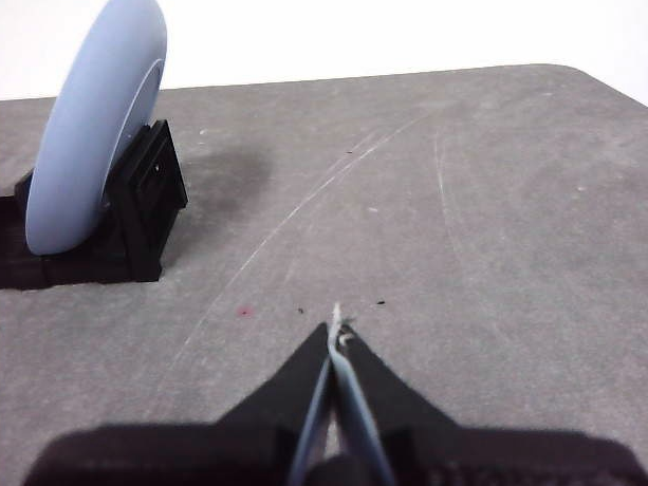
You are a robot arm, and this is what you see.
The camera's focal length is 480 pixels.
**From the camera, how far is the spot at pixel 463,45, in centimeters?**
72.5

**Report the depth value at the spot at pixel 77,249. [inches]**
13.0

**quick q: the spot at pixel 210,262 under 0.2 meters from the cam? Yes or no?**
No.

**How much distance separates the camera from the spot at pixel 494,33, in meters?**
0.716

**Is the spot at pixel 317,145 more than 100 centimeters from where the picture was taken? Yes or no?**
No.

